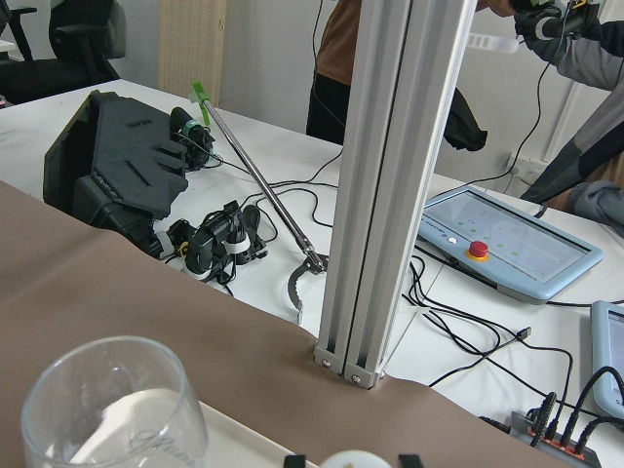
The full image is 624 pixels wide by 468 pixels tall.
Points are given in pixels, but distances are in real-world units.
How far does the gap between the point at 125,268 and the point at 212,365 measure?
0.189 meters

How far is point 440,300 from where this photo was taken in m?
0.700

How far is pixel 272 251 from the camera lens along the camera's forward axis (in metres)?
0.768

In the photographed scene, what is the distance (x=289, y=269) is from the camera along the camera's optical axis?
28.75 inches

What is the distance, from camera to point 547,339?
0.647 meters

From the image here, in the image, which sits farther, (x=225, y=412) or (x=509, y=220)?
(x=509, y=220)

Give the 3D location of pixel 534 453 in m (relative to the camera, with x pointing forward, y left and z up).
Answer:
(0.388, -0.191, -0.191)

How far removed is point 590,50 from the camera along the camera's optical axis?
1115 millimetres

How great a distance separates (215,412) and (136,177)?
432mm

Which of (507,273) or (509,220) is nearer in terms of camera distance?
(507,273)

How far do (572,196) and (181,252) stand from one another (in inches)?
33.70

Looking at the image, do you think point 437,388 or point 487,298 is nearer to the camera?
point 437,388

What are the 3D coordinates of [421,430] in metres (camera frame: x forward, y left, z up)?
(0.396, -0.095, -0.174)

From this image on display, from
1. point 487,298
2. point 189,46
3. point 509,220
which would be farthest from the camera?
point 189,46

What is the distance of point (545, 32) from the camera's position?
36.85 inches

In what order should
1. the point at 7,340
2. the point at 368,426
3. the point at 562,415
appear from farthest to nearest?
the point at 562,415, the point at 7,340, the point at 368,426

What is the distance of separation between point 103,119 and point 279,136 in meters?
0.535

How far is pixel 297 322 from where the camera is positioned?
62.2cm

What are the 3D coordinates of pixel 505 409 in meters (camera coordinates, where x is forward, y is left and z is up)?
(0.544, -0.232, -0.215)

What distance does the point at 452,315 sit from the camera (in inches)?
26.56

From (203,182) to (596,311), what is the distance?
74.1cm

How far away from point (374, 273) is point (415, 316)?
0.334 metres

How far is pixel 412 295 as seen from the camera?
70.2cm
